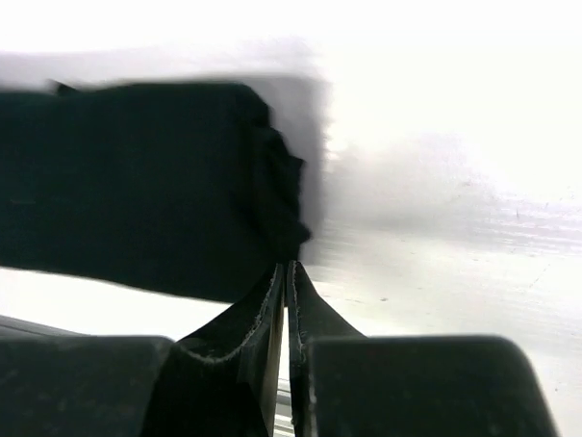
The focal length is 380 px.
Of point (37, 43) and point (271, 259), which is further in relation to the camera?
point (37, 43)

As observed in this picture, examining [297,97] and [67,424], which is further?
[297,97]

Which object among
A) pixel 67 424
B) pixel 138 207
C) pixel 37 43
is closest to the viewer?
pixel 67 424

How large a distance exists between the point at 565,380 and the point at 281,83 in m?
0.19

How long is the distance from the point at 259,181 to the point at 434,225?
0.08m

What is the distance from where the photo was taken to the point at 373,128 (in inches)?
5.85

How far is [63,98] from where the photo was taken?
0.15 meters

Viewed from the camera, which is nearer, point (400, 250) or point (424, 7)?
point (424, 7)

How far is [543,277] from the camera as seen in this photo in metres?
0.16

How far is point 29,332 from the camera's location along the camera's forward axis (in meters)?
0.31

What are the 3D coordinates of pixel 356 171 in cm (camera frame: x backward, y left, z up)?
(-15.9, -2.7, 2.0)

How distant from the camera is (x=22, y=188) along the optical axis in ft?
0.53

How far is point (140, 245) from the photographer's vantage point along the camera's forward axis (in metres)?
0.16

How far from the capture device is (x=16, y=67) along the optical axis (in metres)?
0.19

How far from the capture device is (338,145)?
0.512 ft

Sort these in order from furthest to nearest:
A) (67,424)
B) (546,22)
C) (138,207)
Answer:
(138,207) → (546,22) → (67,424)

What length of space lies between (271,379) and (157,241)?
0.245 feet

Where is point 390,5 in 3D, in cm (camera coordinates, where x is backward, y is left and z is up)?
(-12.7, -3.3, 7.2)

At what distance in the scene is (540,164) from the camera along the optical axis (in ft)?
0.45

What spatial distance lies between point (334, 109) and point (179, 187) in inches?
2.62

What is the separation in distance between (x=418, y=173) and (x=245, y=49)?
3.31 inches

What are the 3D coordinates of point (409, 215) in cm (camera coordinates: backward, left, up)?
(-16.1, -5.0, 0.1)

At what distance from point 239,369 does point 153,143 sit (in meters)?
0.10
